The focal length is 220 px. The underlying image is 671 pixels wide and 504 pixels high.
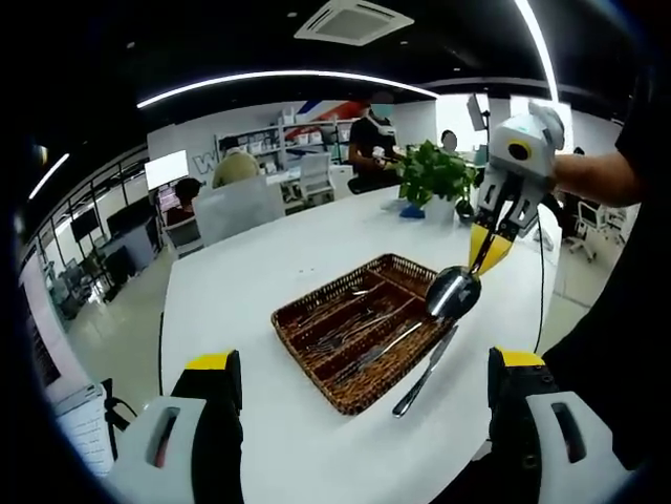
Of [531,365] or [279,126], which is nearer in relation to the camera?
[531,365]

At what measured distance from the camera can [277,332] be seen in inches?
15.72

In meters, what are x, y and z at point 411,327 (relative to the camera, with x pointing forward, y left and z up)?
(0.415, -0.108, -0.135)

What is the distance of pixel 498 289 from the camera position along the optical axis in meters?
0.481

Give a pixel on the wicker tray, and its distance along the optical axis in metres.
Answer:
[356,324], 0.436 metres

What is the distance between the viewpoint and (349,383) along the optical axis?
32.1 cm

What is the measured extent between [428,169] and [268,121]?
4.828m

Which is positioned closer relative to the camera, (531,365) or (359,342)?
(531,365)

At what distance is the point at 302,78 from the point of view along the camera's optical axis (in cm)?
336.7

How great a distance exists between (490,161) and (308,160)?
8.735 ft

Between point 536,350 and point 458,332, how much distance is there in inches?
7.06

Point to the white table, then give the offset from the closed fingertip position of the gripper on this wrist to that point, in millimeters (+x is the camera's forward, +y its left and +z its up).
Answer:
(262, 274), offset (523, 291, 1)

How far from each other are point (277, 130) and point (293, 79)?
125.9 centimetres

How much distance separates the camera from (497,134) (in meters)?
0.164

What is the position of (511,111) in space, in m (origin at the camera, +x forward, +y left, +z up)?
(3.341, -3.580, 3.407)

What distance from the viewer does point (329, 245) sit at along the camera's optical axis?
0.783 metres

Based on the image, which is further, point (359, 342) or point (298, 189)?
point (298, 189)

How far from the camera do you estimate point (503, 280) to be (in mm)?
508

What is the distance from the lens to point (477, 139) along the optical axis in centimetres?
415.0
